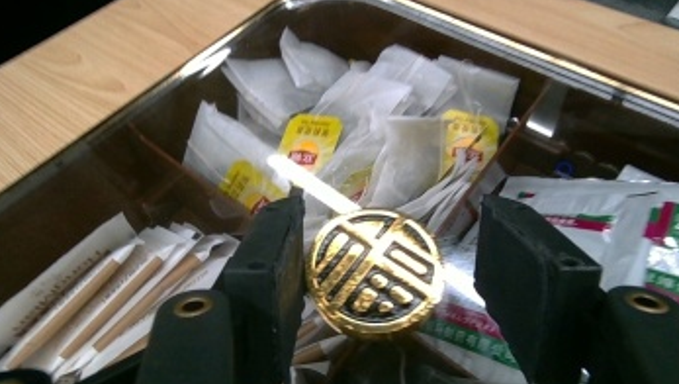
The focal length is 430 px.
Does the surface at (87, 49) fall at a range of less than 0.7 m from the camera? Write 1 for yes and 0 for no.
1

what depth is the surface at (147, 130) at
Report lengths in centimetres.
~17.7 cm.

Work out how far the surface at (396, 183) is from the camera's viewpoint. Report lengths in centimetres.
~16.1 cm.

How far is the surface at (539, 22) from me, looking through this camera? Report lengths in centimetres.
~28.3 cm.

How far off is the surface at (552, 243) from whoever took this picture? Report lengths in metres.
~0.075 m.

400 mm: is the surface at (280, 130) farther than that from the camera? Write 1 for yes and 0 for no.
0

